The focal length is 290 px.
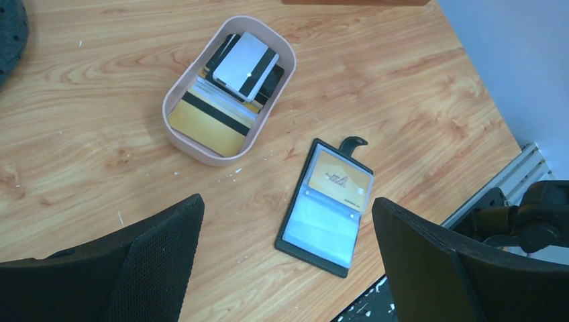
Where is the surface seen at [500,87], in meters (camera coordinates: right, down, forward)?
(0.486, -0.176, 0.659)

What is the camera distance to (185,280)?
123mm

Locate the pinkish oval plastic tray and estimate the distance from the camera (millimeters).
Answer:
(213,158), 305 millimeters

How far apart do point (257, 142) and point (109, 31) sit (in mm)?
211

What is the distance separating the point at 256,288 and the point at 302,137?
0.197 m

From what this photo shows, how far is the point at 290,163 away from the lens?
380 mm

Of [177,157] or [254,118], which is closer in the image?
[177,157]

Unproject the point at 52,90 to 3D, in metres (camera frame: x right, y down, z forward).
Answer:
(-0.240, -0.074, 0.290)

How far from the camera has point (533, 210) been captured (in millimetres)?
379

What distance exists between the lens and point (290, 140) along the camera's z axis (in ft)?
1.275

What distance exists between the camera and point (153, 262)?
3.74 inches

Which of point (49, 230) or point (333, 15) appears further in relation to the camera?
point (333, 15)

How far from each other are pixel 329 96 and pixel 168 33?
232mm

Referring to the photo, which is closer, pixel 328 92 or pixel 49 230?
pixel 49 230

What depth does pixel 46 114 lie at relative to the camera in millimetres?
283

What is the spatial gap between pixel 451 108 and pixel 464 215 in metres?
0.206

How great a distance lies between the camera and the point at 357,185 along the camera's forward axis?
1.298ft

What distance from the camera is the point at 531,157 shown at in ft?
2.041
